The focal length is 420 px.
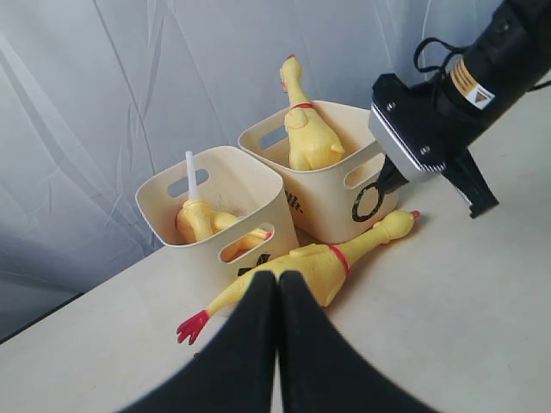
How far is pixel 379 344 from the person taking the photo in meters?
0.49

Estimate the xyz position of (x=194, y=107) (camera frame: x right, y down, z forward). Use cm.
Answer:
(-16.5, -16.3, 87.2)

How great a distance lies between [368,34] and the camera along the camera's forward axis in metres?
1.01

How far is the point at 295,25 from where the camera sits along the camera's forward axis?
91.7cm

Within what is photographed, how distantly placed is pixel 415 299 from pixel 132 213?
60.7cm

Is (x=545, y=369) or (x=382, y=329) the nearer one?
(x=545, y=369)

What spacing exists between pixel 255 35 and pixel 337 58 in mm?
219

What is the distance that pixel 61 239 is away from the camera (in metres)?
0.86

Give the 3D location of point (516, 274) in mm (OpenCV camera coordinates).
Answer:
(289, 105, 512)

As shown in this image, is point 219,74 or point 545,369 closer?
point 545,369

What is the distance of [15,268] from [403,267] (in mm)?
792

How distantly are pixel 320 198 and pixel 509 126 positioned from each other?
43.4cm

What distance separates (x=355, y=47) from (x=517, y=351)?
0.76 m

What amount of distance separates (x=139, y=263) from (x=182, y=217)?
0.471ft

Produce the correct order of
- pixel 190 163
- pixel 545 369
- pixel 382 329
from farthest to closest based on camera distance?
1. pixel 190 163
2. pixel 382 329
3. pixel 545 369

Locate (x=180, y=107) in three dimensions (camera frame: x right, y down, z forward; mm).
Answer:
(-190, -160, 857)

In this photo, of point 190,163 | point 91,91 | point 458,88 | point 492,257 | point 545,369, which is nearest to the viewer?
point 458,88

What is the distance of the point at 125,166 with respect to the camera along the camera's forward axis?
845 millimetres

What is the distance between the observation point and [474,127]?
357mm

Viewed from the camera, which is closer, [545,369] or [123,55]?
[545,369]

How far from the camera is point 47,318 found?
71.0 cm

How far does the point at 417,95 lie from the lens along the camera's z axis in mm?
380

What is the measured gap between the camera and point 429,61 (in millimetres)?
1129
